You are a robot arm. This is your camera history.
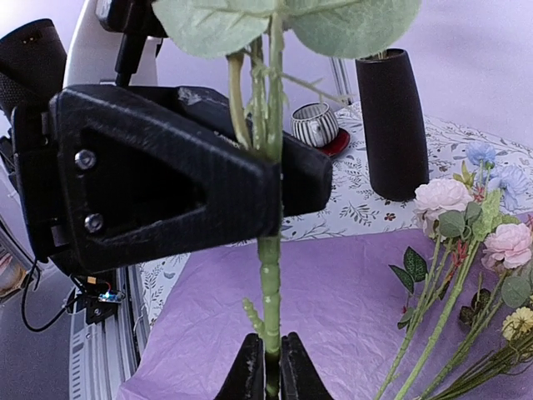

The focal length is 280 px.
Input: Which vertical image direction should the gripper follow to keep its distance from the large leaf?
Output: Down.
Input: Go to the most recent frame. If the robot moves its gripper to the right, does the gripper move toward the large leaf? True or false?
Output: False.
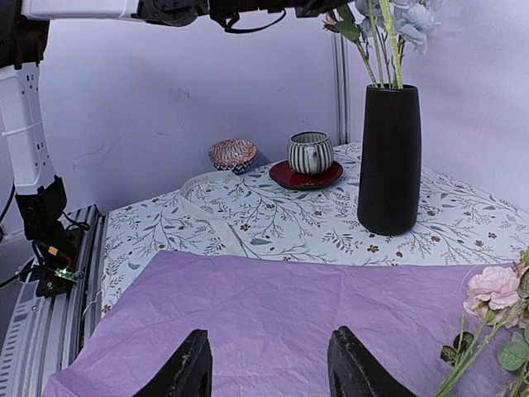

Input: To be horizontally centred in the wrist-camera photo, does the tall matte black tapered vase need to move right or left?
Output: Left.
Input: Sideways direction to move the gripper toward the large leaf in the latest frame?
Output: Right.
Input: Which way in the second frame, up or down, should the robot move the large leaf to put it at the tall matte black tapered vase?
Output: Down.
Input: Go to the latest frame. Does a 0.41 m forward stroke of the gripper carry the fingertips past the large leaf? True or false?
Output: True.
